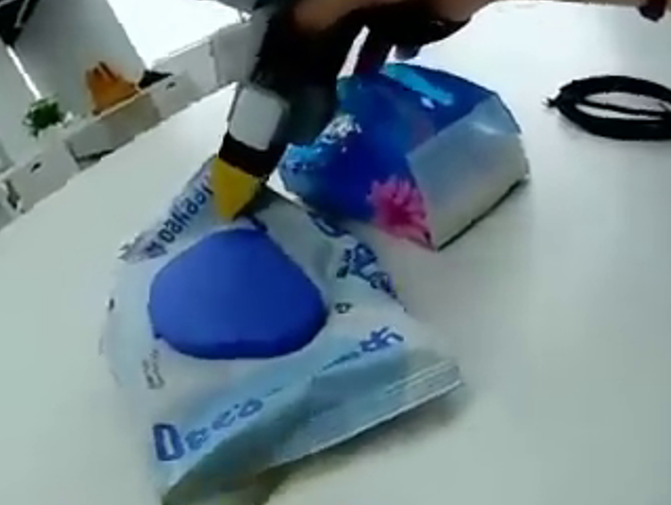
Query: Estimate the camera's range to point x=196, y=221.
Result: 23.9 cm
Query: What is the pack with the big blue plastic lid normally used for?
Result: Holding and dispensing wipes
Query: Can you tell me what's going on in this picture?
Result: A gripper with a yellow tip is touching a pale pack with a blue lid on a white table, with a blue flower-printed pack and a black coil nearby.
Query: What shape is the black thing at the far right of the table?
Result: It is a looped, ring-like coil.
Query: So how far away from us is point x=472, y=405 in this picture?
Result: 14.2 cm
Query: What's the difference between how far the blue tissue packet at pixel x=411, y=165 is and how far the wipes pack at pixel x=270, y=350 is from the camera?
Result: 4.5 cm
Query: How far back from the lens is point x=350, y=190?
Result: 24.8 cm
